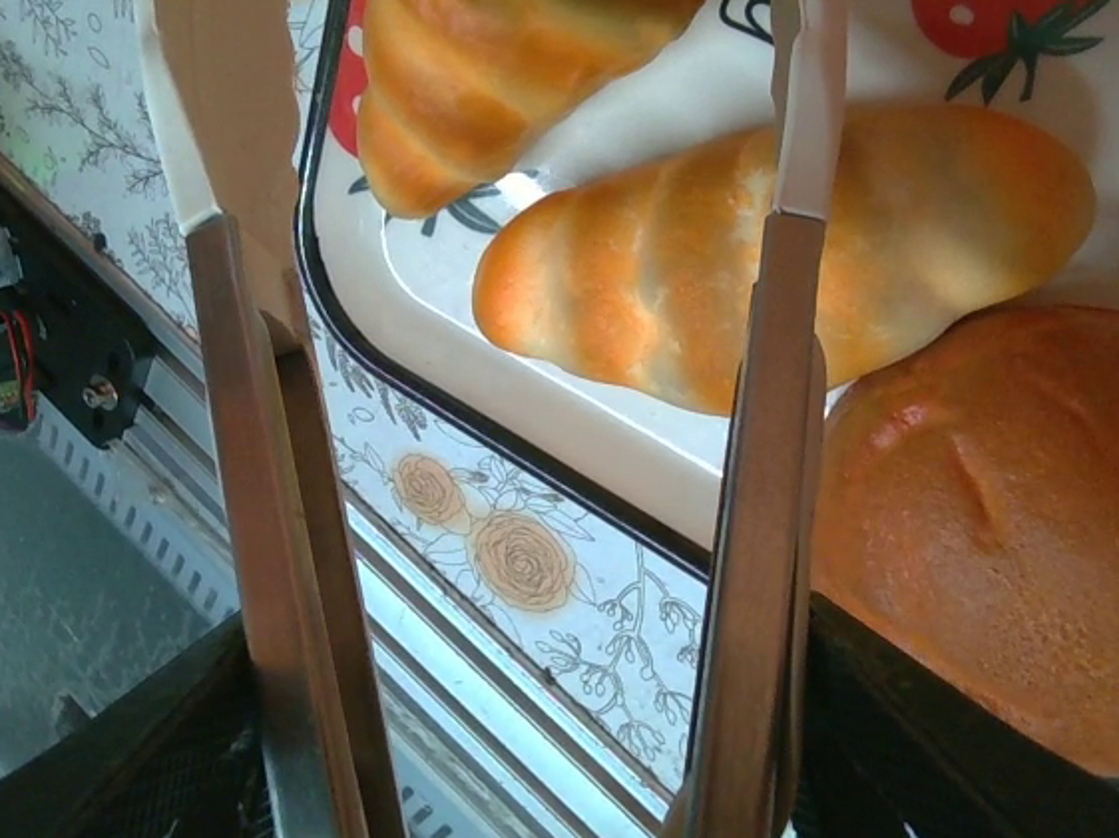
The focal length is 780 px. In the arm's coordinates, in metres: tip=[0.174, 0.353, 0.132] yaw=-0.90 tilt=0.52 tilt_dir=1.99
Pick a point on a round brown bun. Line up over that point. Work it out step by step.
Round brown bun: at (992, 524)
Where the gripper would land: (532, 633)
Gap right in the image ≈ 0.052 m
Gap up in the image ≈ -0.009 m, after correcting for the viewing angle (in raw pixels, the point is above the landing spot)
Image right, in the arm's axes = (cos(yaw), sin(yaw)) = (cos(-0.90), sin(-0.90)) = (0.622, -0.783)
Image up, in the arm's axes = (-sin(yaw), cos(yaw)) = (0.783, 0.622)
Move = gap right × image right + gap up × image up = 0.052 × (0.622, -0.783) + (-0.009) × (0.783, 0.622) = (0.025, -0.046) m
New position = tip + move = (0.174, 0.353) + (0.025, -0.046) = (0.199, 0.307) m
Length of the move = √(0.025² + (-0.046)²) = 0.052 m
Lined up already (within 0.02 m)? 0.052 ≥ 0.02, so no
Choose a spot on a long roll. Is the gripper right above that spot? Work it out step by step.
Long roll: at (656, 267)
Where the gripper would land: (532, 633)
Gap right in the image ≈ -0.015 m, after correcting for the viewing angle (in raw pixels, the point is right of the landing spot)
Gap up in the image ≈ 0.028 m
Image right, in the arm's axes = (cos(yaw), sin(yaw)) = (cos(-0.90), sin(-0.90)) = (0.622, -0.783)
Image up, in the arm's axes = (-sin(yaw), cos(yaw)) = (0.783, 0.622)
Move = gap right × image right + gap up × image up = -0.015 × (0.622, -0.783) + 0.028 × (0.783, 0.622) = (0.013, 0.029) m
New position = tip + move = (0.174, 0.353) + (0.013, 0.029) = (0.187, 0.382) m
Length of the move = √(0.013² + 0.029²) = 0.032 m
Lined up (within 0.02 m)? 0.032 ≥ 0.02, so no
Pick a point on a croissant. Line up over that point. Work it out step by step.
Croissant: at (514, 8)
Where the gripper would land: (532, 633)
Gap right in the image ≈ -0.042 m
Gap up in the image ≈ 0.079 m
Image right, in the arm's axes = (cos(yaw), sin(yaw)) = (cos(-0.90), sin(-0.90)) = (0.622, -0.783)
Image up, in the arm's axes = (-sin(yaw), cos(yaw)) = (0.783, 0.622)
Move = gap right × image right + gap up × image up = -0.042 × (0.622, -0.783) + 0.079 × (0.783, 0.622) = (0.036, 0.082) m
New position = tip + move = (0.174, 0.353) + (0.036, 0.082) = (0.210, 0.435) m
Length of the move = √(0.036² + 0.082²) = 0.090 m
Lined up already (within 0.02 m)? 0.090 ≥ 0.02, so no
